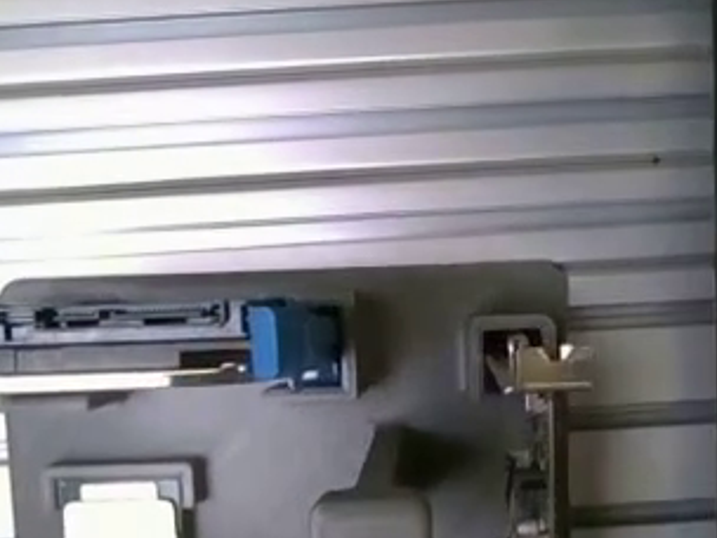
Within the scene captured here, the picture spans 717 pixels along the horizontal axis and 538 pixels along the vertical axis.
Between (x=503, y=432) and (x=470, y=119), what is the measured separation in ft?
0.398

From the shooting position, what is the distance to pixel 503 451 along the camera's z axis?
354 millimetres

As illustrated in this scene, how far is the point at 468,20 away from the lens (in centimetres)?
36.4

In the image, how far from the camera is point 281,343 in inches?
7.94

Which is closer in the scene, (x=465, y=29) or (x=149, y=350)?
(x=149, y=350)

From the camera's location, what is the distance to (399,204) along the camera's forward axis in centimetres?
36.6

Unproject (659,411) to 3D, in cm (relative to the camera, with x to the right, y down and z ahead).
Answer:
(11.8, 5.6, 35.4)

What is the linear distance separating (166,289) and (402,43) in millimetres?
130

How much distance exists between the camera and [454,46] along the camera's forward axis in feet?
1.196

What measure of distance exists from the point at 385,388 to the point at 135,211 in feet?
0.389

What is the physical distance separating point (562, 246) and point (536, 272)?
0.049 feet

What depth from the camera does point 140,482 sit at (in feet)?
1.142

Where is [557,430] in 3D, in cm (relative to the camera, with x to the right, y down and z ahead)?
(6.0, 4.8, 27.3)

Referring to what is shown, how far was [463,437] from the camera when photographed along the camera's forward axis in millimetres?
355

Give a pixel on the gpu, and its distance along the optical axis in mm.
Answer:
(534, 508), 280 mm

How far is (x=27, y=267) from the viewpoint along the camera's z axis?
376mm

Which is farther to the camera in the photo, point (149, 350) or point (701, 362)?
point (701, 362)

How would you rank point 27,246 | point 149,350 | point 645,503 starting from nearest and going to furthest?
point 149,350 < point 645,503 < point 27,246
